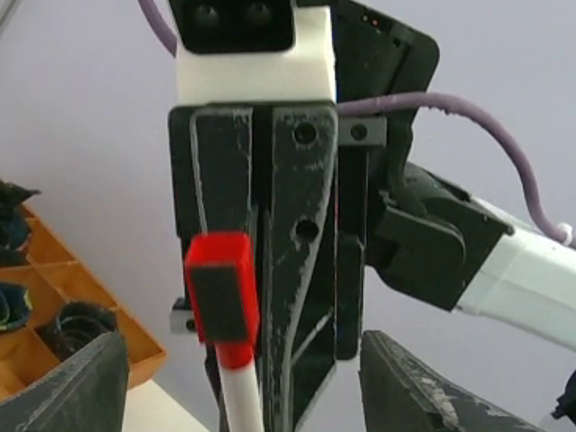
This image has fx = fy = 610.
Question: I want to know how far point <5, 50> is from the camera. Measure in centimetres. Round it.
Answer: 83

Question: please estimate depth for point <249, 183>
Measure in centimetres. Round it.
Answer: 21

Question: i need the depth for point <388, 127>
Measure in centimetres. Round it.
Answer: 30

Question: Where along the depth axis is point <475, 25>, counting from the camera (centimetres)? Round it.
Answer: 72

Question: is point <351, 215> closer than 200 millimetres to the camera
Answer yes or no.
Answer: No.

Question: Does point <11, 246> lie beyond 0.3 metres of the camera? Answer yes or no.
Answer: Yes.

